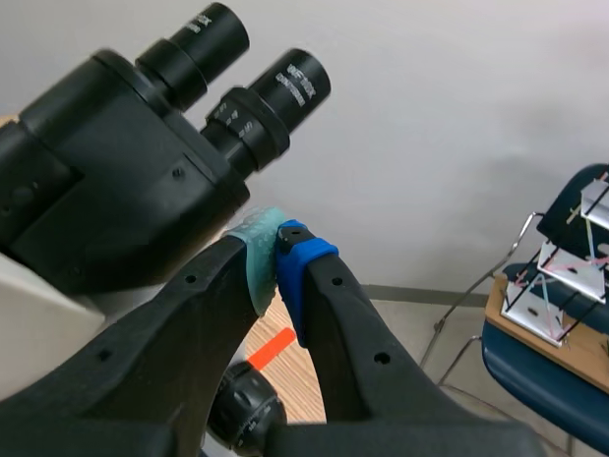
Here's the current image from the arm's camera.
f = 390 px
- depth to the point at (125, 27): 33 inches
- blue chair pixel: (552, 377)
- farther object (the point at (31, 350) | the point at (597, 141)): the point at (597, 141)
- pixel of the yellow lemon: not in view
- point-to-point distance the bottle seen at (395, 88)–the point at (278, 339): not in this picture
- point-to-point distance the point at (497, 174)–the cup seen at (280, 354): no cup in view
